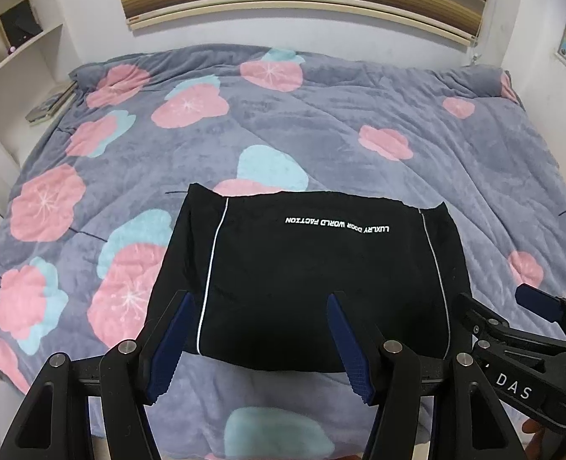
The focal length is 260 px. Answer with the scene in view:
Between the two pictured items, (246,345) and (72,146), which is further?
(72,146)

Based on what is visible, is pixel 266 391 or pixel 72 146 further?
pixel 72 146

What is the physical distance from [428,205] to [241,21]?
89.8cm

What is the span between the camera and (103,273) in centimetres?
44.2

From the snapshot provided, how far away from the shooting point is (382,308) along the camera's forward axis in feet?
1.241

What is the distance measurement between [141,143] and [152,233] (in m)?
0.323

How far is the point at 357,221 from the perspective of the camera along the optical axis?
1.403 ft

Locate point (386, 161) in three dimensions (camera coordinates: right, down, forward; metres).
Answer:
(0.273, -0.175, 0.623)

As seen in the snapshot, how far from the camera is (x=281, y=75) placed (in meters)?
0.780

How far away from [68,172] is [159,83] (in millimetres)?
480

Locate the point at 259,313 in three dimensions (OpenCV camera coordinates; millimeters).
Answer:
(-33, 120, 360)

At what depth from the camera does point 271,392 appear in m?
0.342

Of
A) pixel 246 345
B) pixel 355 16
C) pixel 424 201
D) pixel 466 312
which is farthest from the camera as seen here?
pixel 355 16

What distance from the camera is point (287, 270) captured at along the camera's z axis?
390 millimetres

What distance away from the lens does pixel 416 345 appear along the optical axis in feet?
1.142

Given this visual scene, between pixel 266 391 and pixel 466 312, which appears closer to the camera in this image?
pixel 466 312

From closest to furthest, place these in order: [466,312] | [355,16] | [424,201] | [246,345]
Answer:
[466,312] → [246,345] → [424,201] → [355,16]

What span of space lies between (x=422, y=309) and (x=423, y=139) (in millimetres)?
531

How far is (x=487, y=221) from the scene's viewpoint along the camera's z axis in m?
0.529

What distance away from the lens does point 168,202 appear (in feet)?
1.726

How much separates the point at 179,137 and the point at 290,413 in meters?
0.685

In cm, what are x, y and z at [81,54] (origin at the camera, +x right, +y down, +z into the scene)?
(-90.7, -81.5, 70.6)

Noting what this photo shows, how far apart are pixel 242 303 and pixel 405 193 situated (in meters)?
0.458
